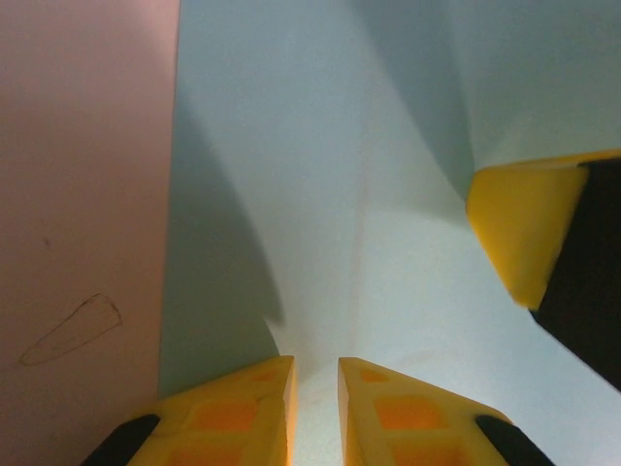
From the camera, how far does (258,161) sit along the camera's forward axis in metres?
0.081

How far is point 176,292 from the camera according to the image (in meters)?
0.074

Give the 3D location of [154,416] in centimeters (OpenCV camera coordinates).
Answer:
(-2.6, 3.1, 6.4)

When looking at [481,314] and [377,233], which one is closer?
[377,233]

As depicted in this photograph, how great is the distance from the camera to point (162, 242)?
0.071 meters

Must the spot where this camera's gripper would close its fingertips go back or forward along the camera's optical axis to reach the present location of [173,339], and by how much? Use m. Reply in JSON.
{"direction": "back", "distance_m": 0.019}

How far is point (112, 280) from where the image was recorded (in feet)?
0.218

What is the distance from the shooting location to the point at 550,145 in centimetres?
15.8

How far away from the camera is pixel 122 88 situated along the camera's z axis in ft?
0.207

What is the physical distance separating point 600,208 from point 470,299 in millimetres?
78

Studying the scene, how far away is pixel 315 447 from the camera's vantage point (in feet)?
0.342

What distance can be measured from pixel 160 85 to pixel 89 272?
3.4 cm

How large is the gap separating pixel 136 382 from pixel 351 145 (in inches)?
2.78

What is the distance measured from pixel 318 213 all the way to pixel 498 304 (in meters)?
0.106

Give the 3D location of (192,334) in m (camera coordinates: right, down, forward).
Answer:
(-0.023, 0.020, 0.077)

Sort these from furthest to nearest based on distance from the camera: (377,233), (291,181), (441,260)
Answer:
(441,260) > (377,233) > (291,181)

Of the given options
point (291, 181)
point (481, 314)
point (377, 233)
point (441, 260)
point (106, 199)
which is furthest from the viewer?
point (481, 314)

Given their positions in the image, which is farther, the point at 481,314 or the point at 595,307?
the point at 481,314

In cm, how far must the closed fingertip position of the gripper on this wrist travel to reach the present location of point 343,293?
2.2

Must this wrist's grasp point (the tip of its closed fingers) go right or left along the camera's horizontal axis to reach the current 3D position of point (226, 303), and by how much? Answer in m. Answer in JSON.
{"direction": "left", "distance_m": 0.019}

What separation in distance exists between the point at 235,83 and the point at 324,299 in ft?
0.180

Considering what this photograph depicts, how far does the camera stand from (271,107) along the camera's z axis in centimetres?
8.1

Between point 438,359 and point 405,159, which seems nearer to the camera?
point 405,159

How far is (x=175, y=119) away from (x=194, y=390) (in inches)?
2.00

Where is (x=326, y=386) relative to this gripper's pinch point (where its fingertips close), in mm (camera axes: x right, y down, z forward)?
(3, 7, 9)

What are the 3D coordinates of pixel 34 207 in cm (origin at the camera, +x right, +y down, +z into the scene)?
(-4.2, -0.4, 5.8)

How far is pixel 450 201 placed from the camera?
0.413ft
